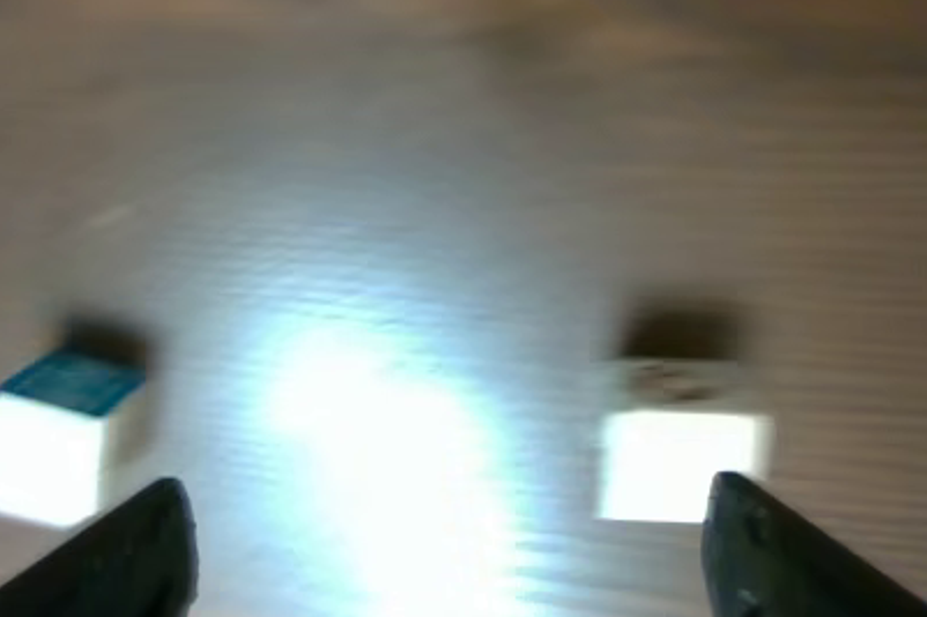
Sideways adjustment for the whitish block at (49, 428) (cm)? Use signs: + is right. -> -9.7
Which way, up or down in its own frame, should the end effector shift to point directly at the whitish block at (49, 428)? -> down
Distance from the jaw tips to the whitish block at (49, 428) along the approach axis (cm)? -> 8.1
